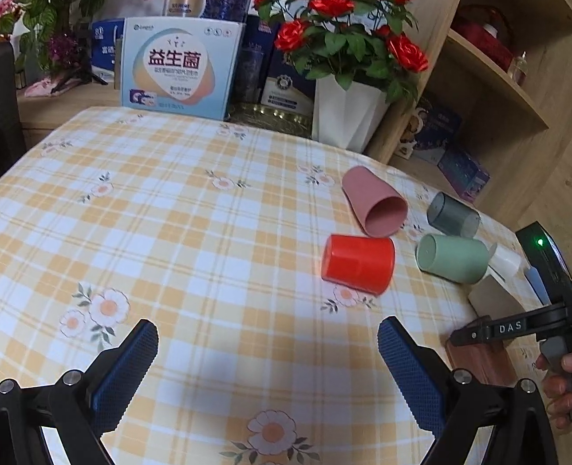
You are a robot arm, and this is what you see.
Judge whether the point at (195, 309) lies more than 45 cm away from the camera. no
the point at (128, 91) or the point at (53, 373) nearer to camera the point at (53, 373)
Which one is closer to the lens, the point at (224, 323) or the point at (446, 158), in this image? the point at (224, 323)
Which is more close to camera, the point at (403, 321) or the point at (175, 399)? the point at (175, 399)
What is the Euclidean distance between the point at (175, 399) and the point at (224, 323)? 8.1 cm
